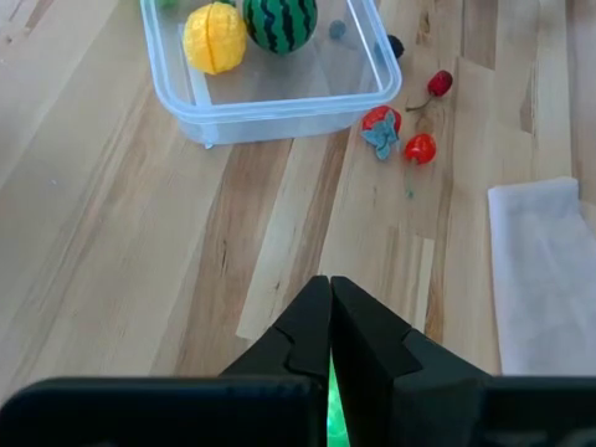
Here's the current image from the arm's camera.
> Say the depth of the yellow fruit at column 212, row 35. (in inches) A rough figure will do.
12 in, roughly.
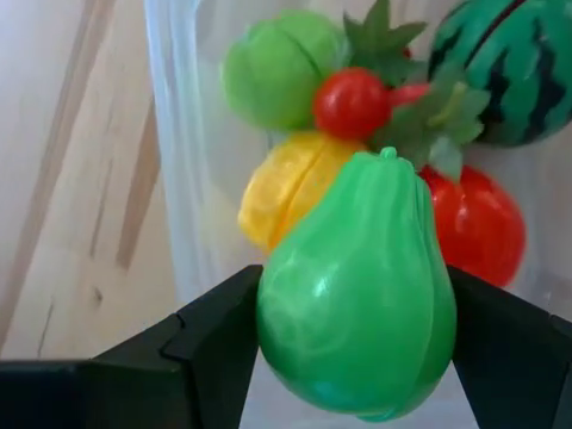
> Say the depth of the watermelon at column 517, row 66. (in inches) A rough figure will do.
5 in, roughly.
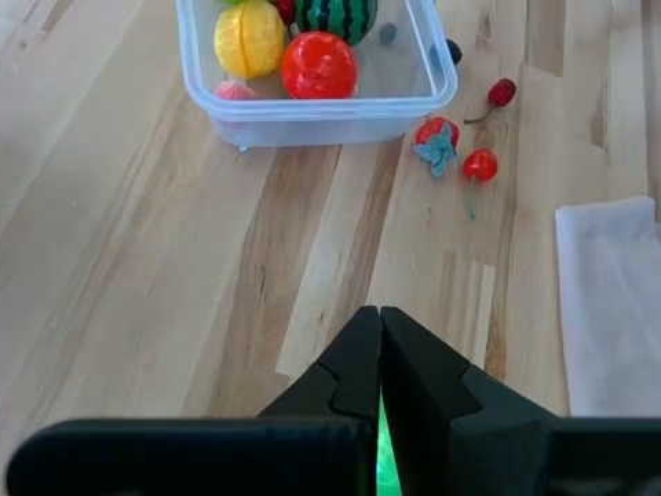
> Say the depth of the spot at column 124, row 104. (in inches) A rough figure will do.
12 in, roughly.
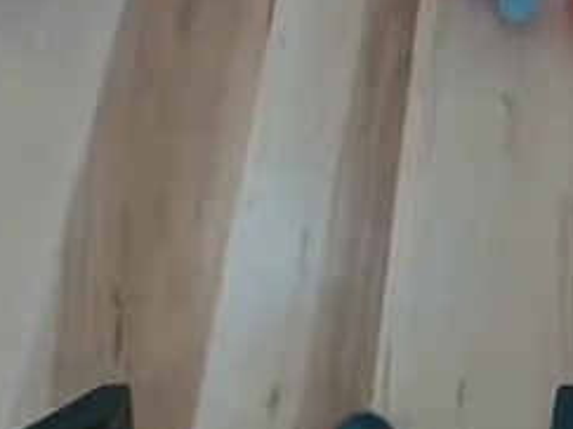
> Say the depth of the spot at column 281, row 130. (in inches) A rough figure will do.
9 in, roughly.
